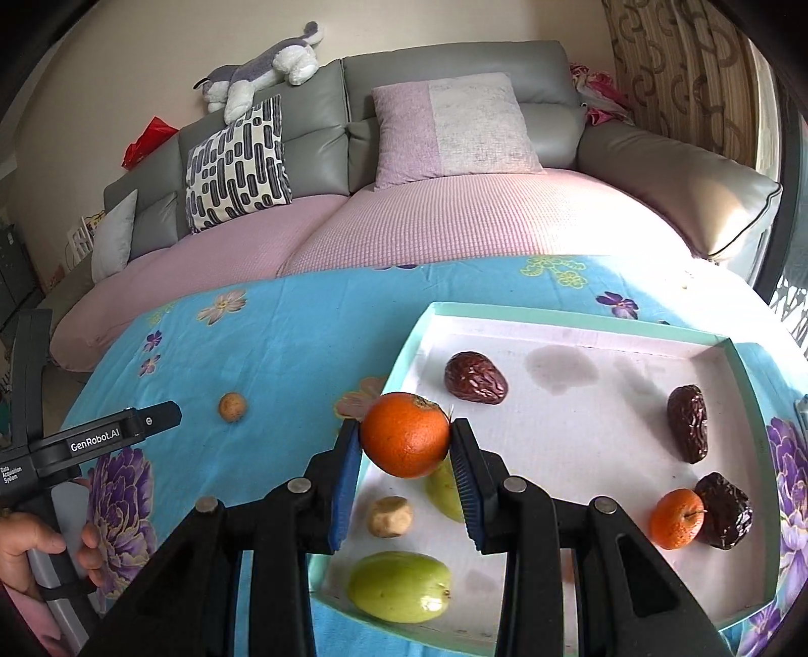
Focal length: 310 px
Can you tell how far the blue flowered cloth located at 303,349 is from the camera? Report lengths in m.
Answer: Looks like 0.292 m.
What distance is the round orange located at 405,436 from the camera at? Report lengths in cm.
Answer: Approximately 10.4 cm.
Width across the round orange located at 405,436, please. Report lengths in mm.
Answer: It measures about 33 mm.
